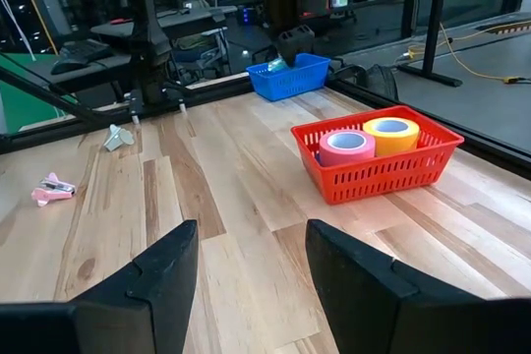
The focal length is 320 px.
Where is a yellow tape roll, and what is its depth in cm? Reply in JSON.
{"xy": [391, 134], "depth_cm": 35.4}
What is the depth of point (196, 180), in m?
0.45
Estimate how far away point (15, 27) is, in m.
3.10
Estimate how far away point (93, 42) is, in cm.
125.8
